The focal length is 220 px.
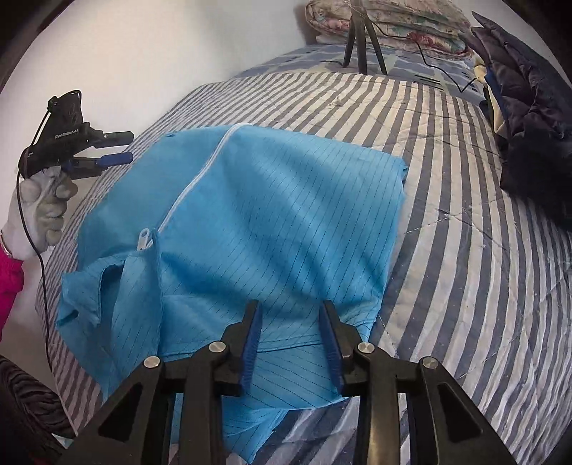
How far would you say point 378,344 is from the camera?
0.107 m

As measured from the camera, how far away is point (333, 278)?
11.5 centimetres

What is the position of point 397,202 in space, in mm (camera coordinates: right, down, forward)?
(70, -31, 125)

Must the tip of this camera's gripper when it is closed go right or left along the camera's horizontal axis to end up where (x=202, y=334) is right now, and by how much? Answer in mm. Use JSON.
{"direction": "left", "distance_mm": 45}

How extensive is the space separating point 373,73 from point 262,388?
1.837ft

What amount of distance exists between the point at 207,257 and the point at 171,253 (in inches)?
1.09

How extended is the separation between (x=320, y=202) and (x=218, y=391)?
0.115 meters

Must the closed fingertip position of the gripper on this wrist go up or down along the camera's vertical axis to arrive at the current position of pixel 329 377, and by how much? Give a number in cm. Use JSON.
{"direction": "down", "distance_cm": 2.0}

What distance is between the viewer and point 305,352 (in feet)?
0.319

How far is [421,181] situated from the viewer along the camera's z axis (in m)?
0.156

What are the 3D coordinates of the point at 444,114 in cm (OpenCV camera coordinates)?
(22.4, -19.3, 20.7)

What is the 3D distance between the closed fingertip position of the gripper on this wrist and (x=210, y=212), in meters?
0.086

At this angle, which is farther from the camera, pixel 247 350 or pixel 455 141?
pixel 455 141

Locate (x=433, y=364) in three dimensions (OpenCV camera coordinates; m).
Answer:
(0.055, 0.043, 0.061)

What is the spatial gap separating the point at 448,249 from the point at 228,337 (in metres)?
0.145

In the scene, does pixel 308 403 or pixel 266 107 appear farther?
pixel 266 107

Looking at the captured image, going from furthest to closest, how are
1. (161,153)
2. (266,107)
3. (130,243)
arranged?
(266,107), (161,153), (130,243)

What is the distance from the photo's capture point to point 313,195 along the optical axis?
5.33 inches

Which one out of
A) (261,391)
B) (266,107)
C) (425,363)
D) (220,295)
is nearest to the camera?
(425,363)

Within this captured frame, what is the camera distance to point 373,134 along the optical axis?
201 mm

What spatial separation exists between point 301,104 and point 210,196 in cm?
22.0

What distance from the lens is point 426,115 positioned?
210mm

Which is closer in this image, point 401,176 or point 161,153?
point 401,176

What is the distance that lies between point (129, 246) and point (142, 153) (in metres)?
0.291

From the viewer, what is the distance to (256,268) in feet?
0.415

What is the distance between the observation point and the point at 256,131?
0.557 feet

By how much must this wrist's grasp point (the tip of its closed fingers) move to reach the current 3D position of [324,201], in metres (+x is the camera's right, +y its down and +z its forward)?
(0.022, -0.067, 0.004)
